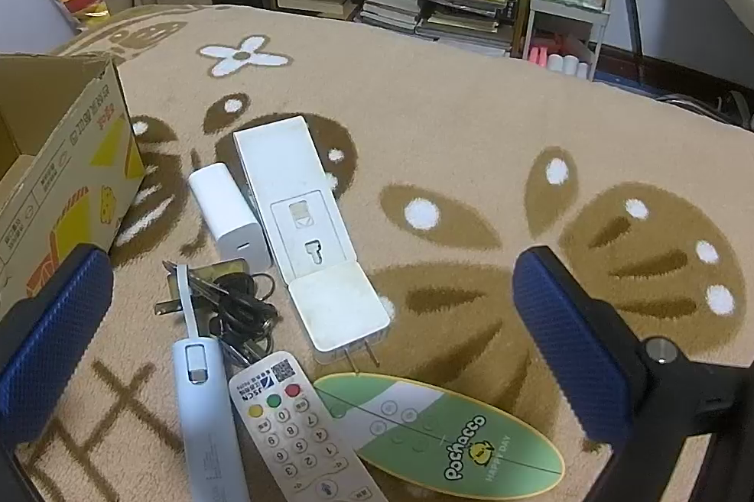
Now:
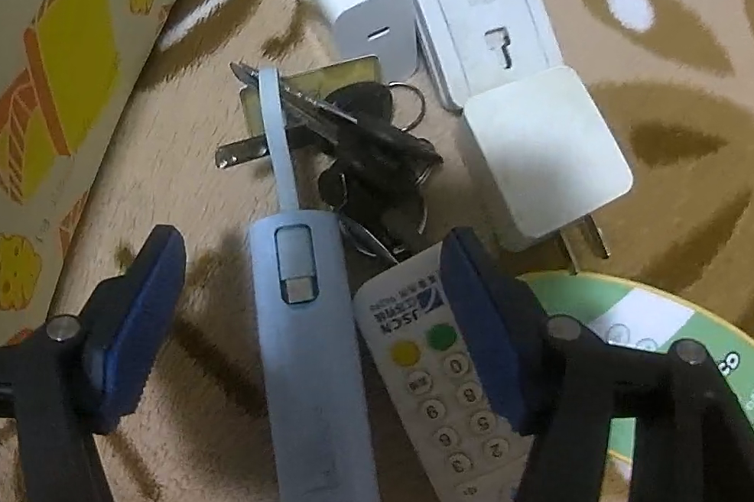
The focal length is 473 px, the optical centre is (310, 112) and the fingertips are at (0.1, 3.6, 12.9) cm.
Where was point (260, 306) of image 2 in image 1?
[178, 384]
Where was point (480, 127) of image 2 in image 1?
[297, 296]
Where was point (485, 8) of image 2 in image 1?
[306, 229]
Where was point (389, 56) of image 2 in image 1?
[251, 258]
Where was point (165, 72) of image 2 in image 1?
[120, 260]
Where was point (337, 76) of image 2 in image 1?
[220, 269]
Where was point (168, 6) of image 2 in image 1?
[121, 217]
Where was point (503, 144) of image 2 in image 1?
[310, 305]
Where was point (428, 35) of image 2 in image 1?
[274, 246]
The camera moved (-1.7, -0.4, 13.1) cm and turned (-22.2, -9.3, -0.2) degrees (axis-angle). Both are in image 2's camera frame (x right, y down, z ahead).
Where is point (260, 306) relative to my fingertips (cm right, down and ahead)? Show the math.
Same point in image 1: (178, 384)
Lens distortion: too large to triangulate
Estimated depth ≈ 12.2 cm
Right of the camera ≈ -1.4 cm
Down from the camera ≈ 5.3 cm
From the fingertips = (right, down, depth) − fingertips = (-1.4, 5.3, 12.2) − (0.1, 3.6, 12.9) = (-1.5, 1.7, -0.7) cm
Would closing now pinch that exact spot? maybe
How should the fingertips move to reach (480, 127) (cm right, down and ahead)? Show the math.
Same point in image 1: (297, 296)
Lens distortion: too large to triangulate
Estimated depth ≈ 13.8 cm
Right of the camera ≈ 5.2 cm
Down from the camera ≈ 0.4 cm
From the fingertips = (right, down, depth) − fingertips = (5.2, 0.4, 13.8) − (0.1, 3.6, 12.9) = (5.1, -3.2, 0.9) cm
Would closing now pinch that exact spot? no
